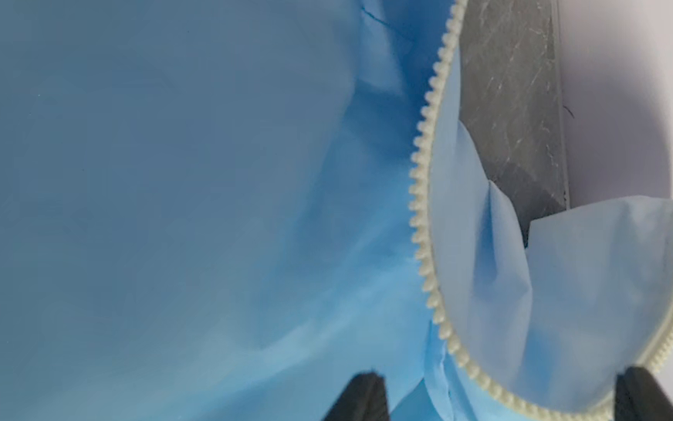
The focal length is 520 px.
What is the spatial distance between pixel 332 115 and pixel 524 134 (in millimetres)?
164

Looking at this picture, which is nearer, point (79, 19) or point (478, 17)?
point (79, 19)

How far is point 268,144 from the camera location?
0.133 m

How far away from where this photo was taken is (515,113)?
0.833 feet

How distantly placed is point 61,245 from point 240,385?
53 mm

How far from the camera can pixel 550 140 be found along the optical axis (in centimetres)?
29.6

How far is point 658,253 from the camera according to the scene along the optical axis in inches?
7.98

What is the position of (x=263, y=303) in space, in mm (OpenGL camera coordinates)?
(-14, -19, -137)

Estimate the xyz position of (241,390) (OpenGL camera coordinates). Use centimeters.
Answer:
(-1.9, -3.8, -14.5)

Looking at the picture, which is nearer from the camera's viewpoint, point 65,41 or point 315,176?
point 65,41

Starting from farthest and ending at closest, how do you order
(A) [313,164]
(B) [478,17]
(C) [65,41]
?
(B) [478,17] > (A) [313,164] > (C) [65,41]

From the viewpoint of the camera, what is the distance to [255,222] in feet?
0.433

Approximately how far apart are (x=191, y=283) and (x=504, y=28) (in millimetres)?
166

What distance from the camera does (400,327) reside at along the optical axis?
180 millimetres

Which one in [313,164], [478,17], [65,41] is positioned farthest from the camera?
[478,17]

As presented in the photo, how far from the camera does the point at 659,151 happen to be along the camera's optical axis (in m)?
0.310

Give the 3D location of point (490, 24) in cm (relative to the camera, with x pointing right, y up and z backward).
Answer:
(6.6, 7.5, -21.1)

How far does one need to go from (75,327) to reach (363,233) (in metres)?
0.068

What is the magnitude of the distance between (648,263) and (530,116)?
0.324 ft

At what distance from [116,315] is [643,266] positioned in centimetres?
19.1

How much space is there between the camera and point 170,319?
0.122m

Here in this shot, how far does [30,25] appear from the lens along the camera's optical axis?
108 mm
